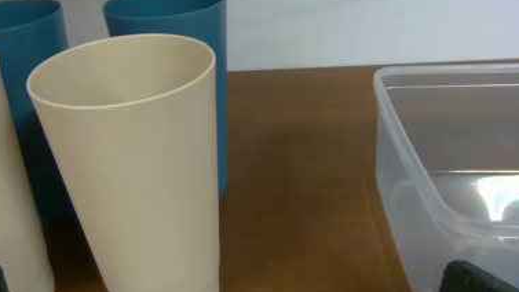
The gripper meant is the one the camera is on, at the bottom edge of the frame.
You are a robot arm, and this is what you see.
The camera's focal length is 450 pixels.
With respect to the gripper tips, the lateral displacement of the blue cup at (147, 6) is 63 mm to the left.
The blue cup at (147, 6) sits 344 mm from the camera.
